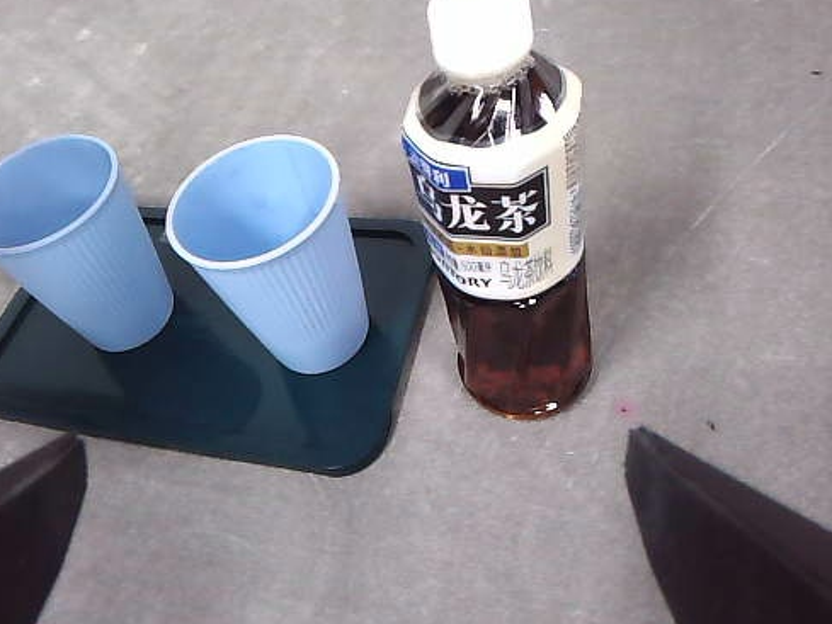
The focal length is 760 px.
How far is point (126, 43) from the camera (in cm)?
67.6
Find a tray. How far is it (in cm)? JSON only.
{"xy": [203, 391], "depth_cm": 41.8}
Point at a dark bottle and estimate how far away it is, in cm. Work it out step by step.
Pixel: (490, 121)
Opposite edges: (419, 198), (579, 192)
Apparent span = sqrt((579 - 419)^2 + (198 - 192)^2) = 160 px
Actual span ≈ 5.5 cm
Distance from the camera = focal length * actual span / apparent span = 760 * 5.5 / 160 = 26.1 cm
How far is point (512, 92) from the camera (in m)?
0.241
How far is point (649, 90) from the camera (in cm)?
48.3
